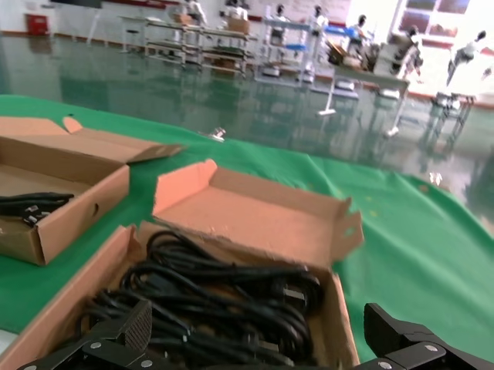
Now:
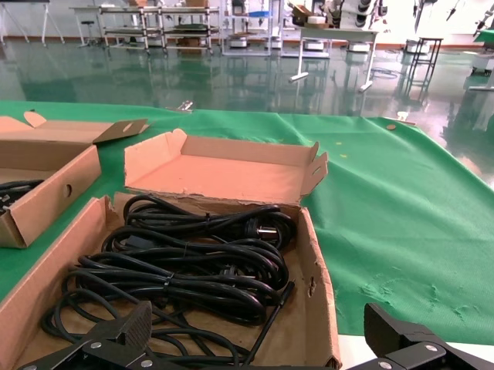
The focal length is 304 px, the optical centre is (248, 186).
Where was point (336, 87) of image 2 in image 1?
[360, 128]
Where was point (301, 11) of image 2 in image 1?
[338, 51]
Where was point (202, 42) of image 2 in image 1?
[236, 65]
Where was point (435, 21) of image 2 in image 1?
[469, 79]
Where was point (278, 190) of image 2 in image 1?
[307, 245]
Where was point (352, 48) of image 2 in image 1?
[382, 92]
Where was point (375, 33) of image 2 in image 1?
[408, 83]
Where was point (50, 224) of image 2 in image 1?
[71, 243]
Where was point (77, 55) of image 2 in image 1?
[117, 59]
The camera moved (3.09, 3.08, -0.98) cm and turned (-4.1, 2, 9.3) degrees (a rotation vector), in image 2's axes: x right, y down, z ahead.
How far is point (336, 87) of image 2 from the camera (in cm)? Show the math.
Same point in image 1: (360, 128)
Lens distortion: small
With the camera's turn undone = (360, 128) rotated by (4.1, -2, -9.3) degrees = (337, 89)
Disparity in y = 89 - 87 = 2 px, too small to triangulate
Estimated depth ≈ 313.9 cm
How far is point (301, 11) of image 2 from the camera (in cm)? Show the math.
Same point in image 1: (338, 51)
Lens distortion: small
With the camera's turn undone = (338, 51) rotated by (4.1, -2, -9.3) degrees = (304, 13)
Disparity in x = 304 - 301 = 3 px, too small to triangulate
Estimated depth ≈ 293.7 cm
